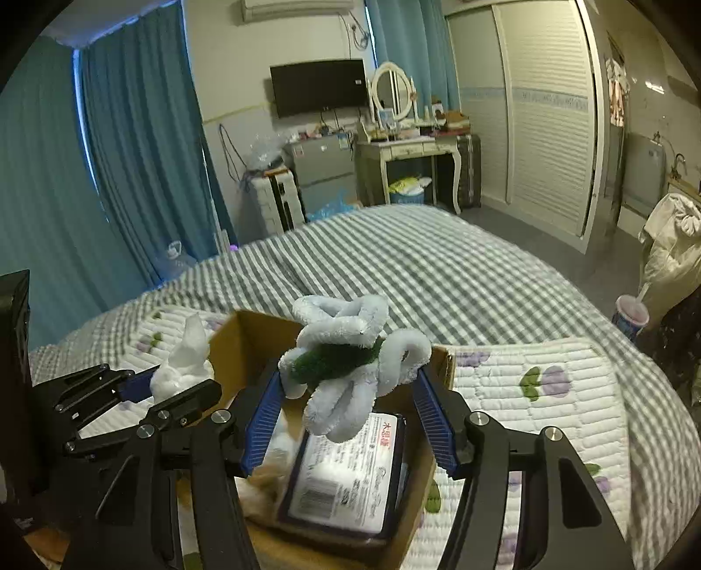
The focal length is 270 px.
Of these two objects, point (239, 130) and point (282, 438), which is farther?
point (239, 130)

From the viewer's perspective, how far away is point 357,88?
168.4cm

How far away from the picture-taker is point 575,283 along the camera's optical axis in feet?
4.11

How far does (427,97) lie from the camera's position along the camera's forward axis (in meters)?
1.88

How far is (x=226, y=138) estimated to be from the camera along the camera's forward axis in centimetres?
159.5

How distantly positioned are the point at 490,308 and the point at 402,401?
0.647 feet

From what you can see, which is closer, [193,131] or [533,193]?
[193,131]

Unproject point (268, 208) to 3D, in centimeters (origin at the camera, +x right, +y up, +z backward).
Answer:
(-52.0, 54.9, -161.0)

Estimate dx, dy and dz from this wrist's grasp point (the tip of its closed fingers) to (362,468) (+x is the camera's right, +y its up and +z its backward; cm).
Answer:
(0.8, -9.1, -3.9)

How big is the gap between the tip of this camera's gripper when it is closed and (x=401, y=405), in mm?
154

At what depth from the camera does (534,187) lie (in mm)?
1713

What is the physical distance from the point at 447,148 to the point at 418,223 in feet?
5.73

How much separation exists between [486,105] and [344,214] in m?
2.21

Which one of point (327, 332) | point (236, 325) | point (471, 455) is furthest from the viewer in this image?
point (236, 325)

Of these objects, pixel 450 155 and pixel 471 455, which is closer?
pixel 471 455

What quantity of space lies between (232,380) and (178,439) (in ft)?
0.74

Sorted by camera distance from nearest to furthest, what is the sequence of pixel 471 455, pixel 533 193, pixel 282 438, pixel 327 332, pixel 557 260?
pixel 471 455 → pixel 327 332 → pixel 282 438 → pixel 557 260 → pixel 533 193

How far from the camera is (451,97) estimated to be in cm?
194.4

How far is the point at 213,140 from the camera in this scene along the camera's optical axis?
5.137 ft

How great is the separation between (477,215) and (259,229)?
1854 millimetres

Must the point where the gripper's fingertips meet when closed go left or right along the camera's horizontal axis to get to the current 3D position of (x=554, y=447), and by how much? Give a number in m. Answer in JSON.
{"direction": "right", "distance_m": 0.058}

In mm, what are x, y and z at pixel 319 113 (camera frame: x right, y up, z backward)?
(-237, 1387, -1738)

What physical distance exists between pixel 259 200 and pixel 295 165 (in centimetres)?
31.8

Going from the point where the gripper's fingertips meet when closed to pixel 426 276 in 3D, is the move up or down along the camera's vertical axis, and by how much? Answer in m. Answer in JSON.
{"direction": "up", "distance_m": 0.064}

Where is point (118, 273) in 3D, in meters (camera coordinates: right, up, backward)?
(-1.747, 0.154, -1.474)

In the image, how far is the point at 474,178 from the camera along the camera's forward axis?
81.87 inches

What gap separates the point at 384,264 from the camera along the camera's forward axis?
1.511 ft
